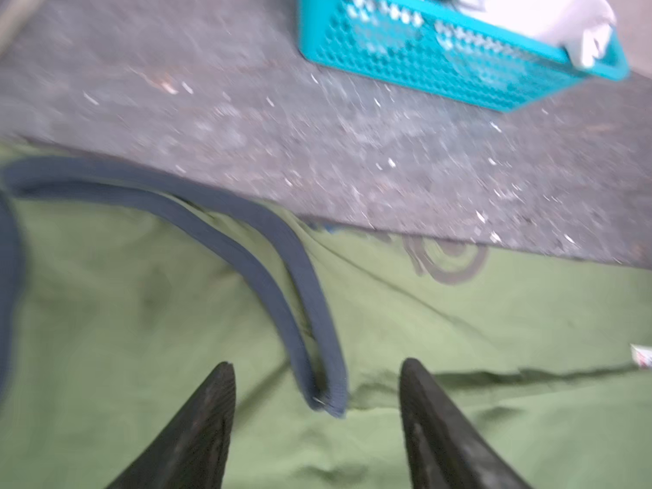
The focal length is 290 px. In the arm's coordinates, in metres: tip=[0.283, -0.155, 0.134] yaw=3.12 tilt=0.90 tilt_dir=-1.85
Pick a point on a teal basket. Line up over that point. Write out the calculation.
Teal basket: pixel (380, 34)
Going straight down, the gripper lands at: (263, 367)
Offset right in the picture ≈ 0.077 m
Offset up in the picture ≈ 0.253 m
Picture right, in the arm's axes = (cos(yaw), sin(yaw)) = (cos(3.12), sin(3.12)) = (-1.000, 0.022)
Picture up, in the arm's axes = (-sin(yaw), cos(yaw)) = (-0.022, -1.000)
Move = offset right * picture right + offset up * picture up = 0.077 * (-1.000, 0.022) + 0.253 * (-0.022, -1.000) = (-0.083, -0.251) m
New position = tip + move = (0.283, -0.155) + (-0.083, -0.251) = (0.200, -0.406) m
Length of the move = sqrt((-0.083)^2 + (-0.251)^2) = 0.264 m
Lined up before the move (within 0.02 m)? 0.264 >= 0.02, so no
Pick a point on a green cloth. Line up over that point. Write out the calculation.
Green cloth: pixel (522, 327)
Going straight down, the gripper lands at: (263, 367)
Offset right in the picture ≈ 0.240 m
Offset up in the picture ≈ 0.027 m
Picture right, in the arm's axes = (cos(yaw), sin(yaw)) = (cos(3.12), sin(3.12)) = (-1.000, 0.022)
Picture up, in the arm's axes = (-sin(yaw), cos(yaw)) = (-0.022, -1.000)
Move = offset right * picture right + offset up * picture up = 0.240 * (-1.000, 0.022) + 0.027 * (-0.022, -1.000) = (-0.241, -0.022) m
New position = tip + move = (0.283, -0.155) + (-0.241, -0.022) = (0.042, -0.177) m
Length of the move = sqrt((-0.241)^2 + (-0.022)^2) = 0.242 m
Lined up before the move (within 0.02 m)? 0.242 >= 0.02, so no
